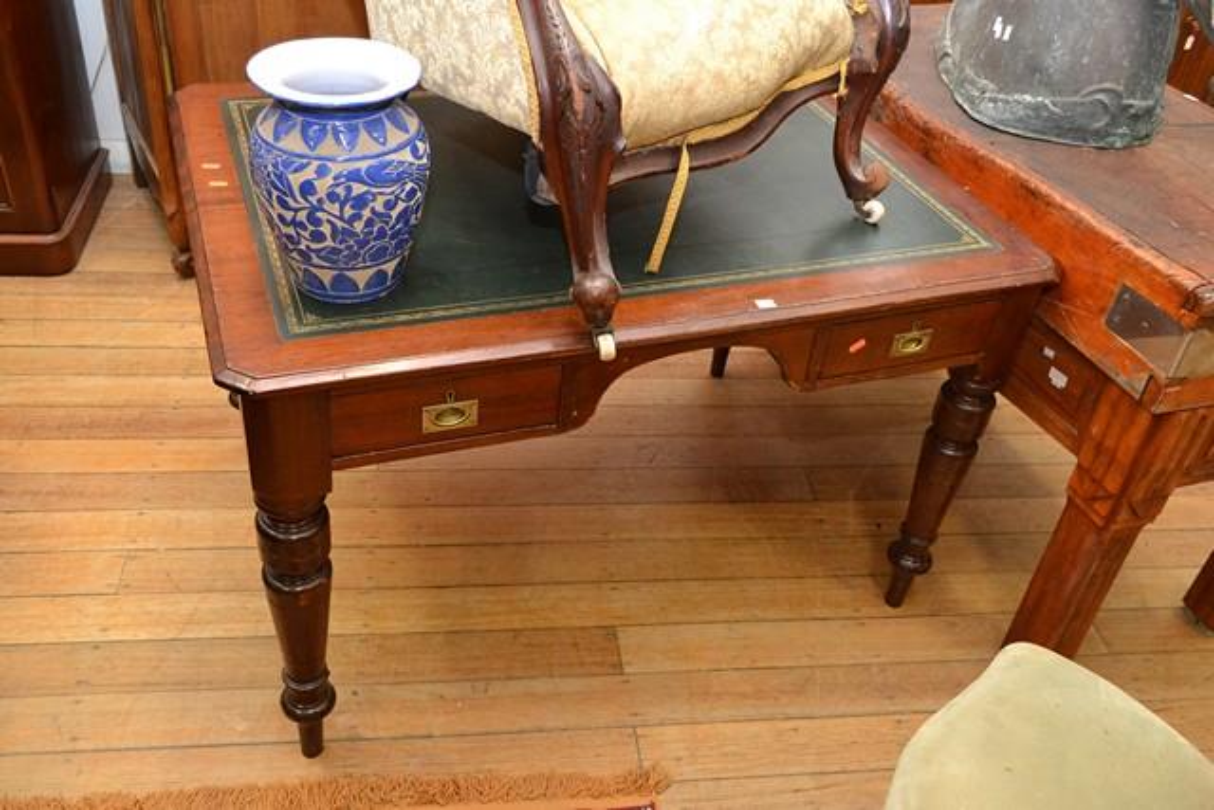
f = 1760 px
how wide the blue and white ceramic vase is (metres)? A rough figure will do. About 0.2 m
Sanity check: how long is the blue and white ceramic vase really (metres)? A rough figure will do. About 0.3 m
Check the length of the wooden desk seen at (554, 351). Report lengths in metres. A rough figure will do. About 1.1 m
Estimate the camera's range to the wooden desk seen at (554, 351). Report lengths in metres. A rough figure will do. About 2.3 m
